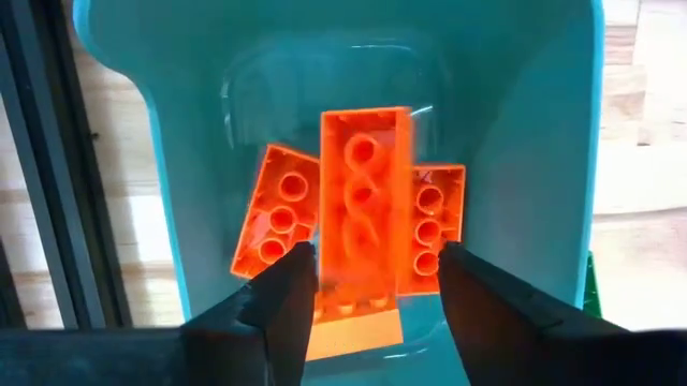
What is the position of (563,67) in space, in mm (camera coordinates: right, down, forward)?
(69, -41, 110)

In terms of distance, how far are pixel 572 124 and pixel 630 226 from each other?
0.455ft

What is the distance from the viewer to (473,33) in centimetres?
14.3

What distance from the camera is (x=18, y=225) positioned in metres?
0.17

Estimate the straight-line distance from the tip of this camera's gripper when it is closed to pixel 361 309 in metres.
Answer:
0.06

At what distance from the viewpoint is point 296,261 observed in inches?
3.54

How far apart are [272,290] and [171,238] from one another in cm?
7.6

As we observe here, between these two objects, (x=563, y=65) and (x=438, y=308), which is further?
(x=438, y=308)

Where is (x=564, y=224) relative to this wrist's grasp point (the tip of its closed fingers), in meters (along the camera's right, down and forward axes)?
(0.065, -0.009, 0.009)

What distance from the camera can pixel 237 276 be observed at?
17.8 centimetres

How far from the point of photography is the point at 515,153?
0.14m

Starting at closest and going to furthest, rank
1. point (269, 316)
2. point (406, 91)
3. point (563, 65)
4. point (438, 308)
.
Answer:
point (269, 316) < point (563, 65) < point (406, 91) < point (438, 308)

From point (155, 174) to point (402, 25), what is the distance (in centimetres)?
13.8

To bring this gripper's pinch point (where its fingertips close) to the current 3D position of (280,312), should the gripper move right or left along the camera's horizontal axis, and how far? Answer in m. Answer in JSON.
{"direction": "left", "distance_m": 0.023}

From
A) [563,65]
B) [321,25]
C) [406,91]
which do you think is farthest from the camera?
[406,91]

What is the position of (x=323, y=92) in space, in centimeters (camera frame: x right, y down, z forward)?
(-1.1, -5.0, 16.9)

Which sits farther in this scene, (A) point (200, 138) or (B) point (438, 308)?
(B) point (438, 308)

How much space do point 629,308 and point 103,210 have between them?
308 mm

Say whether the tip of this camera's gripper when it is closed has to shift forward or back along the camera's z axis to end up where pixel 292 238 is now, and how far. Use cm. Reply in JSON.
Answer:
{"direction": "forward", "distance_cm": 4.9}

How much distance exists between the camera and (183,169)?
13.6 centimetres

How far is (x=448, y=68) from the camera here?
0.17 m

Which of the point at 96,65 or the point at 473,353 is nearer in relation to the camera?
the point at 473,353

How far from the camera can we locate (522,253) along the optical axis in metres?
0.14

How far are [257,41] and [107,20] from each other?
0.07m

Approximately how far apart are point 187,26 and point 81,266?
125 mm

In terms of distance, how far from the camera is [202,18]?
12.4 cm

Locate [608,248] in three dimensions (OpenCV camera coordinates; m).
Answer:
(0.156, 0.031, 0.204)
